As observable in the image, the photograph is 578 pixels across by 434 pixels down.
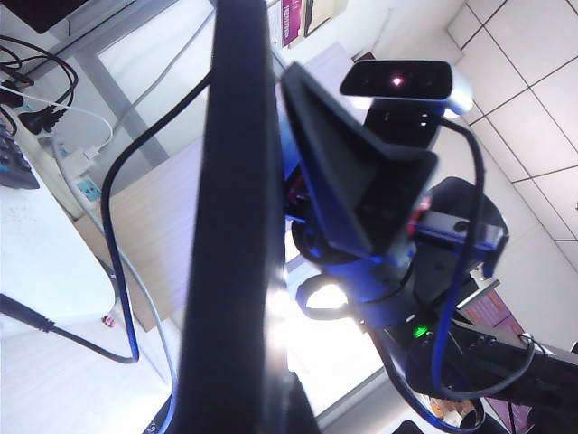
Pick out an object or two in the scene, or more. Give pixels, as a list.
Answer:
- drive (230, 181)

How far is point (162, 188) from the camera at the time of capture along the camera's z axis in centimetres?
61.8

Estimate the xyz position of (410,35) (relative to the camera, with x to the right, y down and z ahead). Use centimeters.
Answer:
(64.7, -103.8, 234.5)

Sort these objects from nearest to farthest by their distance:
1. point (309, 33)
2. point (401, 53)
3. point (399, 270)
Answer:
point (399, 270) → point (309, 33) → point (401, 53)

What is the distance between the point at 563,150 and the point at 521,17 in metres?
0.945

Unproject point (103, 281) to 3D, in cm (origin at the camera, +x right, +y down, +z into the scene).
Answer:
(-21.4, 7.0, 45.7)

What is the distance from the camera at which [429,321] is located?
287 mm

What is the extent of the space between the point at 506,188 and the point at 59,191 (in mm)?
3487

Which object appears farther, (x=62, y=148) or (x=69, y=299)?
(x=62, y=148)

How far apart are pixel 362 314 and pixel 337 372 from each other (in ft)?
8.912

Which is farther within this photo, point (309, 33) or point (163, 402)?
point (309, 33)

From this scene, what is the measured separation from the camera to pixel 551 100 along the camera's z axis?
2629 millimetres

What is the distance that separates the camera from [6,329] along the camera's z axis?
28.7cm

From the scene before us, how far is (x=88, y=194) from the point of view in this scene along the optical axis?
644 millimetres

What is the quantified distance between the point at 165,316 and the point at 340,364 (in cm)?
240.8

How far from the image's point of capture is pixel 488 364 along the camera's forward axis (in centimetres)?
30.4

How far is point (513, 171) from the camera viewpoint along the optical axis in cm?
330.3

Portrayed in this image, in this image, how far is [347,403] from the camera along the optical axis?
282.4 cm
